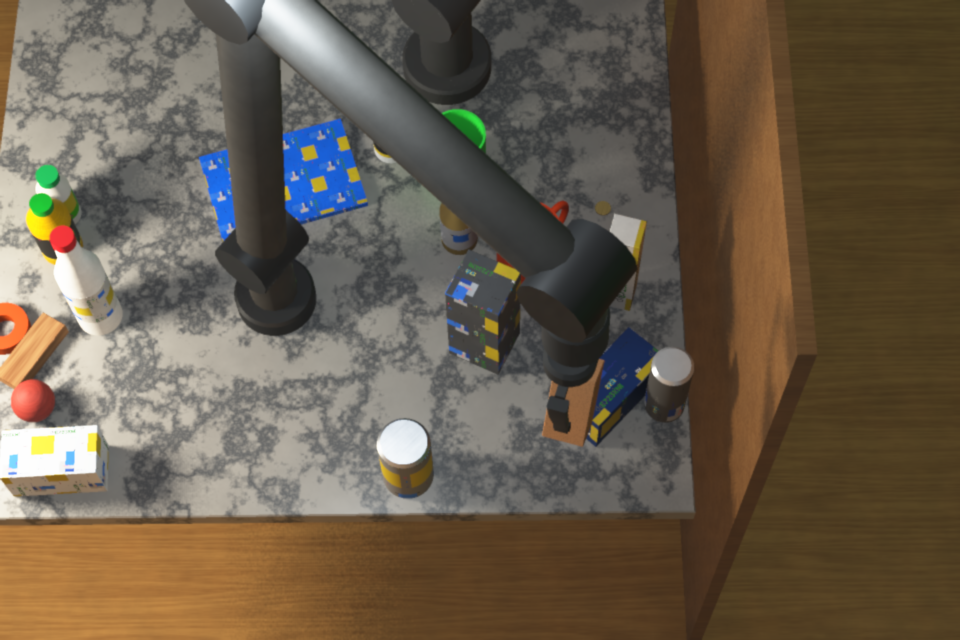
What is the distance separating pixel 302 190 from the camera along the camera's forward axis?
2.448 m

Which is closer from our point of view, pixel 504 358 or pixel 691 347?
pixel 504 358

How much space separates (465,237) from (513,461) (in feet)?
1.021

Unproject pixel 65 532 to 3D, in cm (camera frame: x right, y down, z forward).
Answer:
(-68.8, 35.3, 293.3)

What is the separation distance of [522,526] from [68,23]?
108.2 centimetres

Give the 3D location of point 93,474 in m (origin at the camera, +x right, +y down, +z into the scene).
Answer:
(-0.485, 0.194, 2.220)

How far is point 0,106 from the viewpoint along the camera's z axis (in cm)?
327.9

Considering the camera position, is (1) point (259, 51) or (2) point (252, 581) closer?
(1) point (259, 51)

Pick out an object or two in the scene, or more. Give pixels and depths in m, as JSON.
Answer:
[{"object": "bottle", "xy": [47, 219], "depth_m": 2.322}, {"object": "can", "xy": [405, 458], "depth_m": 2.164}]

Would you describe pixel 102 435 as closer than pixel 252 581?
Yes

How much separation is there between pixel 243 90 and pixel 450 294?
489mm

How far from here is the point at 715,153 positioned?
2.412 metres

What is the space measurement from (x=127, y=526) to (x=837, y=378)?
4.024 ft

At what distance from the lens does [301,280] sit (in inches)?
93.04

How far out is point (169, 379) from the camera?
7.689ft

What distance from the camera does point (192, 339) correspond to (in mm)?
2368

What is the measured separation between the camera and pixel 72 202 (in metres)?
2.403

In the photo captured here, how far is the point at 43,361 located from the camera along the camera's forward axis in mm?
2348
